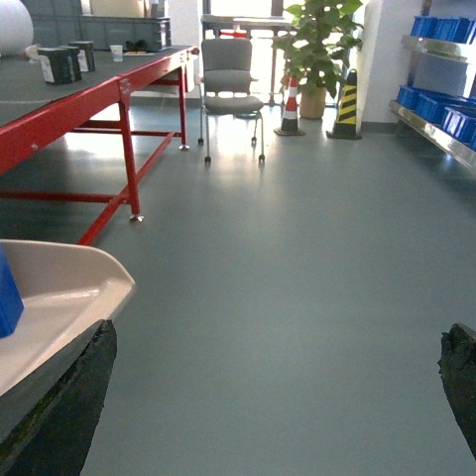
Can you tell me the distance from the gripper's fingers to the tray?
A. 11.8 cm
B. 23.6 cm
B.
